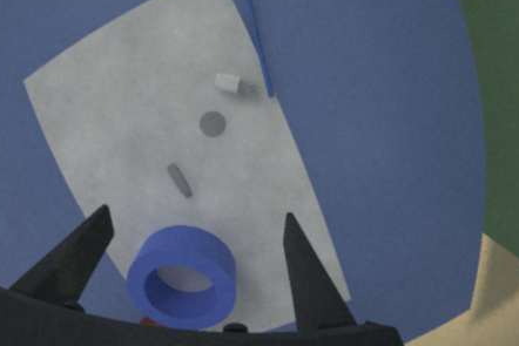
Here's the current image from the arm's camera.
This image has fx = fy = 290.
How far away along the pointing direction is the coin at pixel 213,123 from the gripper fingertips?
Looking down the gripper's axis, the fingertips are behind the coin at pixel 213,123 by 176 mm.
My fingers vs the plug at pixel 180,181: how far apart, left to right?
I need to move sideways to line up with the plug at pixel 180,181, and the move is 42 mm to the left.
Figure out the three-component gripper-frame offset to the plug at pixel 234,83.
The TCP reaches the plug at pixel 234,83 after a tool-frame translation of 11 mm to the right, 32 mm up and 170 mm forward.
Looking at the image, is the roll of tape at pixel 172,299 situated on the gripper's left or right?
Relative to the gripper, the roll of tape at pixel 172,299 is on the left.
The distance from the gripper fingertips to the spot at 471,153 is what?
Straight-line range from the fingertips to the spot at 471,153: 362 mm.
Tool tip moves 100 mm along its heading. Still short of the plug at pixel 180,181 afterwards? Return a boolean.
true
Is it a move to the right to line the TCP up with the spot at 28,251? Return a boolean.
false
